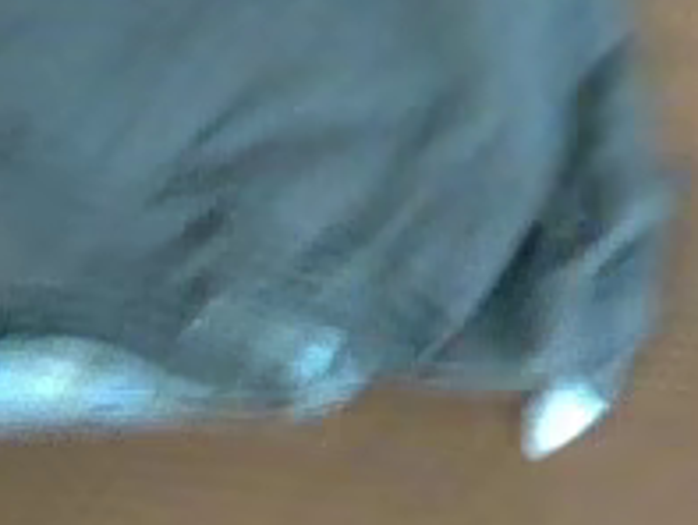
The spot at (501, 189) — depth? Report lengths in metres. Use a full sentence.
Looking through the camera, the spot at (501, 189) is about 0.394 m away.
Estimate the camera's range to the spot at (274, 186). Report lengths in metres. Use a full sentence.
From the viewpoint of this photo, the spot at (274, 186) is 0.413 m away.
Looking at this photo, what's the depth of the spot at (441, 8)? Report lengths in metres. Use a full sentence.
The spot at (441, 8) sits 0.406 m from the camera.
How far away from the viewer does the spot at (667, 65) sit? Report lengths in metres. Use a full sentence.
Measured from the camera, the spot at (667, 65) is 0.454 m away.
